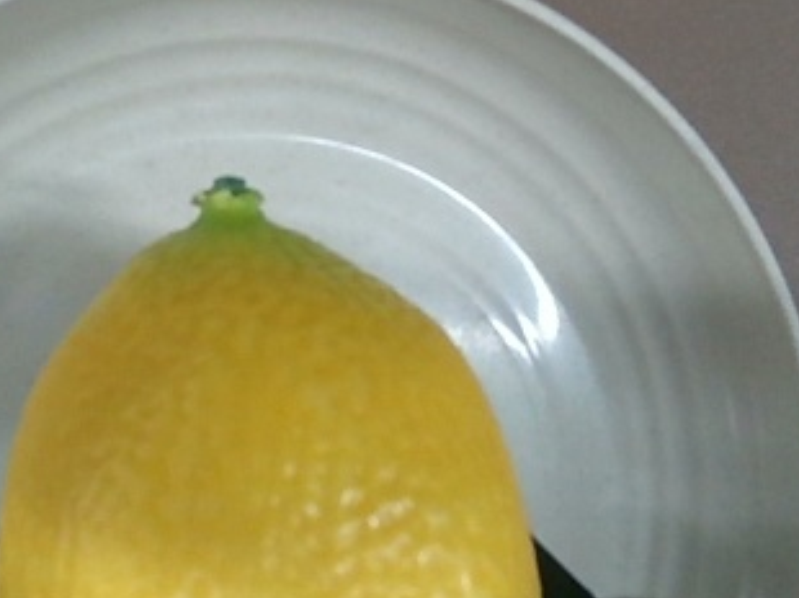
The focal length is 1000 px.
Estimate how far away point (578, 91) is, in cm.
17.1
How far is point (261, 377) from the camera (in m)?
0.108
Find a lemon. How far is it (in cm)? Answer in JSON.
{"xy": [266, 570], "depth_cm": 9.7}
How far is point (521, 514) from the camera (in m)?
0.119
